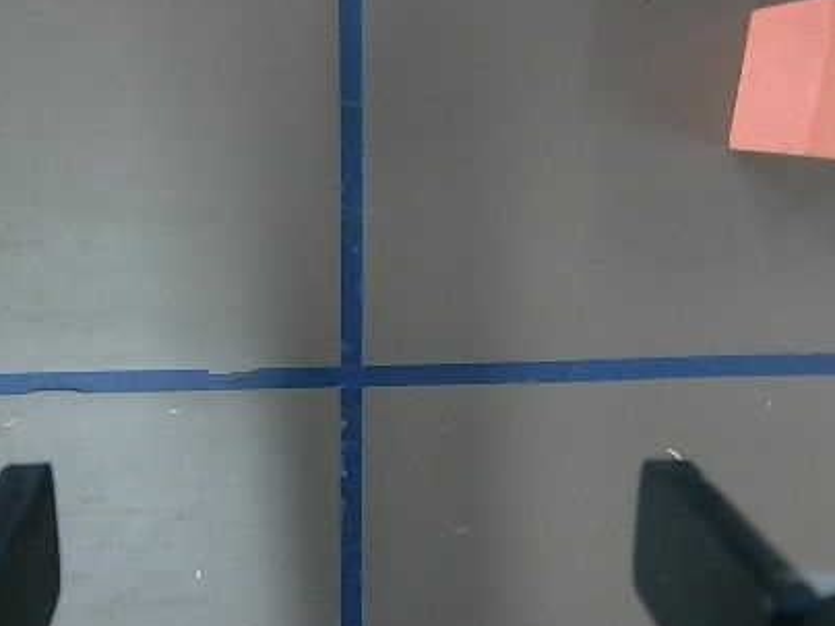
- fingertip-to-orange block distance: 0.30 m.
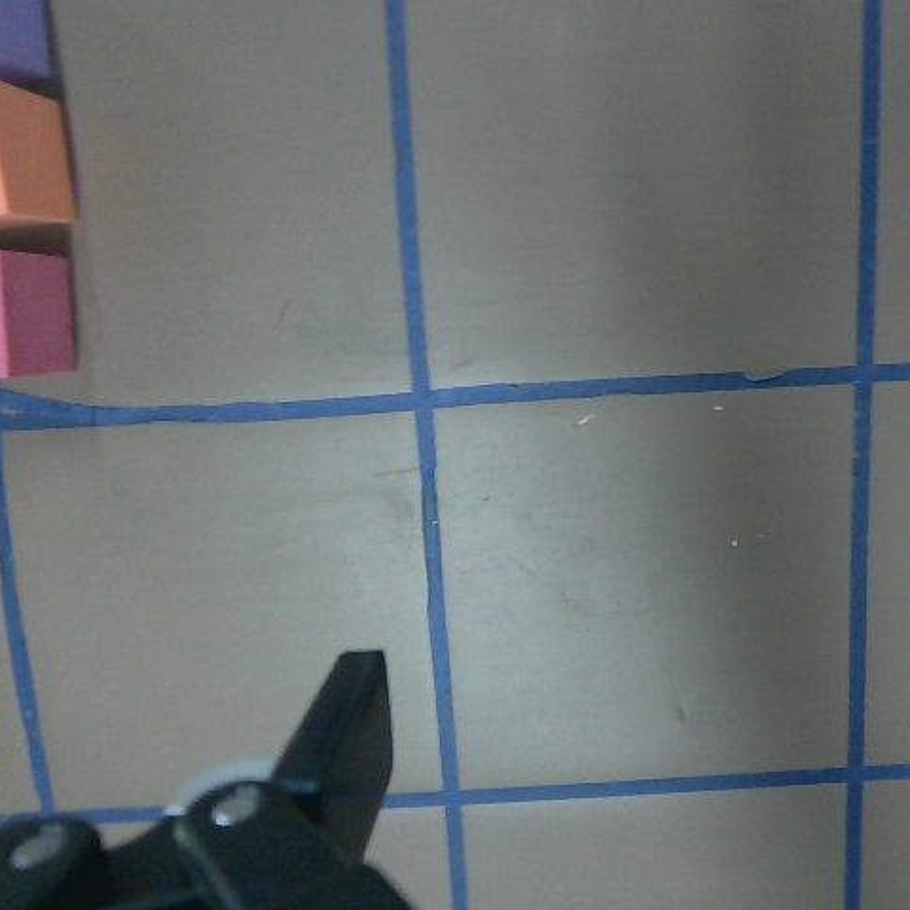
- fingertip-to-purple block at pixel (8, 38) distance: 0.45 m.
